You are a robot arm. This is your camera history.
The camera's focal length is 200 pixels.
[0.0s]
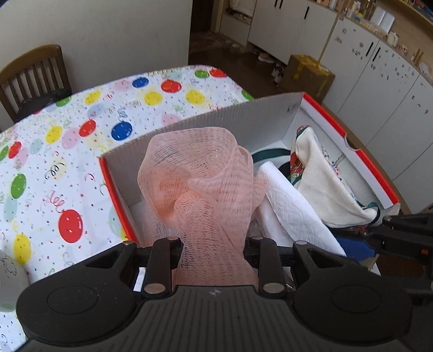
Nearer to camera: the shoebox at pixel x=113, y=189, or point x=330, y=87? the shoebox at pixel x=113, y=189
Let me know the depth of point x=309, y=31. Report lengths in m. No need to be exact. 1.34 m
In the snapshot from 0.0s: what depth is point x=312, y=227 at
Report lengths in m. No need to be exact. 0.12 m
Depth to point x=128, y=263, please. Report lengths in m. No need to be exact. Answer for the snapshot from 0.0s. 0.08 m
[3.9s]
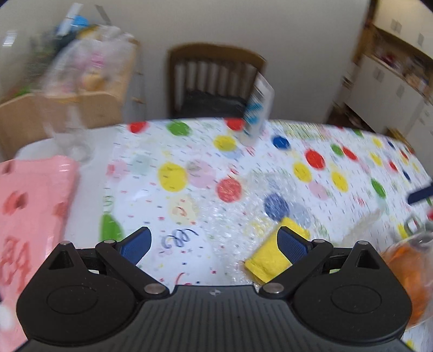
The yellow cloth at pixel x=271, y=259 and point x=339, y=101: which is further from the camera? point x=339, y=101
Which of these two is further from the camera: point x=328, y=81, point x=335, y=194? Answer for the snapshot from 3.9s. point x=328, y=81
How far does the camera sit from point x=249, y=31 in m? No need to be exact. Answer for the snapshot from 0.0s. 1.95 m
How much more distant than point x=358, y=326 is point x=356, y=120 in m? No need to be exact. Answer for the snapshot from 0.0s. 1.36 m
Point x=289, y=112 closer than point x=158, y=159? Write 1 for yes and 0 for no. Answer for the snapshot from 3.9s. 0
